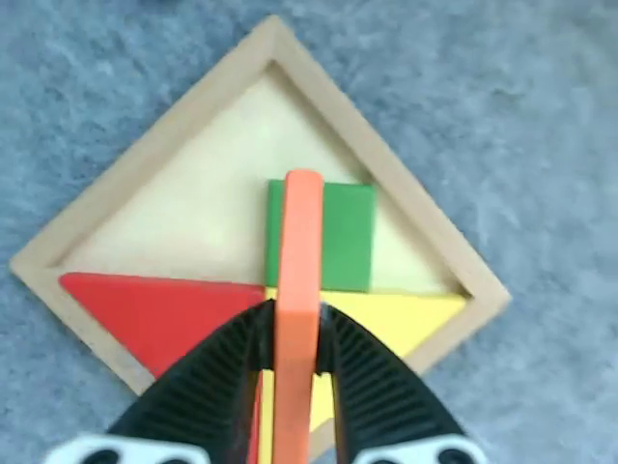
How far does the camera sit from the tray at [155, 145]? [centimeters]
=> 13.9 centimeters
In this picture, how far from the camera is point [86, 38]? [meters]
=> 0.142 meters
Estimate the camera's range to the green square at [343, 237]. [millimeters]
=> 143 millimeters
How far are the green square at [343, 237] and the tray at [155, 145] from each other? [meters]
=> 0.067 meters
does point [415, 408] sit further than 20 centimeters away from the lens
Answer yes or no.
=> no
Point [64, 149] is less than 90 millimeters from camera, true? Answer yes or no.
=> no
